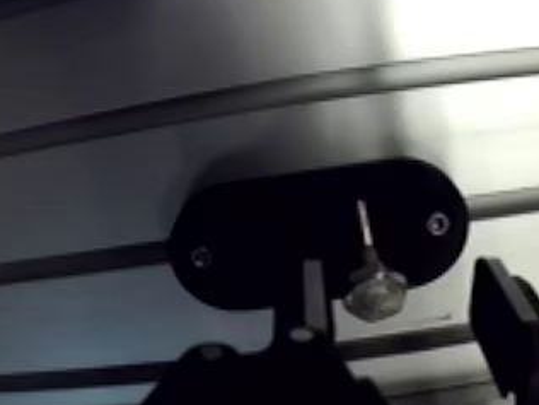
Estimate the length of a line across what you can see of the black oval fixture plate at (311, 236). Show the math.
Actual span ≈ 10.4 cm
Edge pixels: (169, 256), (468, 214)
Span in the image = √((468 − 169)² + (256 − 214)²) = 302 px
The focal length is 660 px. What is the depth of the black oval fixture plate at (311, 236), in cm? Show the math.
Depth = focal length × actual span / span in the image = 660 × 10.4 / 302 = 22.7 cm
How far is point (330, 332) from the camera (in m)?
0.14
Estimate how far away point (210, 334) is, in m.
0.25
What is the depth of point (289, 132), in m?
0.22
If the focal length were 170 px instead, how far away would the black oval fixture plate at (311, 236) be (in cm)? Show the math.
Depth = focal length × actual span / span in the image = 170 × 10.4 / 302 = 5.9 cm
